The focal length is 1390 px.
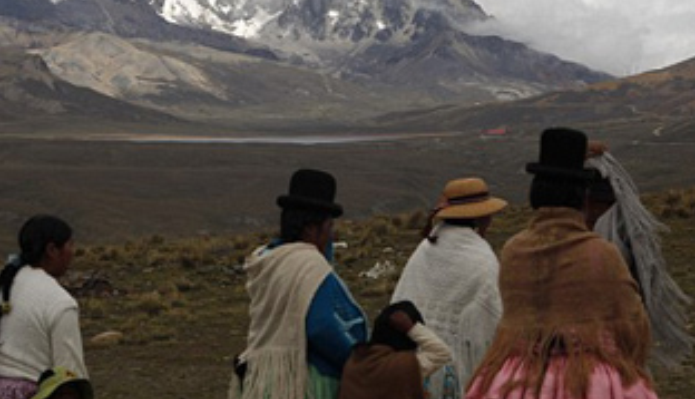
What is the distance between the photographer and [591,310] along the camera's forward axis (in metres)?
6.32

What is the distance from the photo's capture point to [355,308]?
24.2 feet

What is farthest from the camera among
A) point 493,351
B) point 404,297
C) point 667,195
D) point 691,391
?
point 667,195

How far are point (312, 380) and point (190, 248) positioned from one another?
23.3m

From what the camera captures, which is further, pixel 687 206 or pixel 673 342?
pixel 687 206

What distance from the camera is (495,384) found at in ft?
21.1

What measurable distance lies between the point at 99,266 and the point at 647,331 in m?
23.1

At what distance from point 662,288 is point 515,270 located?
1438 mm

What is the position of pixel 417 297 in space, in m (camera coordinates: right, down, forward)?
(0.40, 0.57, 8.04)

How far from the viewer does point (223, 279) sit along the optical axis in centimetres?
2558

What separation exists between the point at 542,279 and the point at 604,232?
1.17 m

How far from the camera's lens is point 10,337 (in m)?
6.79

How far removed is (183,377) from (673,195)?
19076mm

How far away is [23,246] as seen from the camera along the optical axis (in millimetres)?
6800

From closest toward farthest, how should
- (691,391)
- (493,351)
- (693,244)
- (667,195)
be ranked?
(493,351) < (691,391) < (693,244) < (667,195)

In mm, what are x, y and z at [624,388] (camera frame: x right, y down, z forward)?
(1235, 845, 6205)

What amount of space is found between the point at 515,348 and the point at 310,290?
1263 mm

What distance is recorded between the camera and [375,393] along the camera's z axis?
23.2ft

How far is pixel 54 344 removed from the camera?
22.2ft

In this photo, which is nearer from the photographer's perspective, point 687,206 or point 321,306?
point 321,306

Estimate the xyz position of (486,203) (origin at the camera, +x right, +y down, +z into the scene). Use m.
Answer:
(0.78, 0.03, 7.83)

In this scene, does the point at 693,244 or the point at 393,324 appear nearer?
the point at 393,324

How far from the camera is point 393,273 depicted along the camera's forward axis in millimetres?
23979
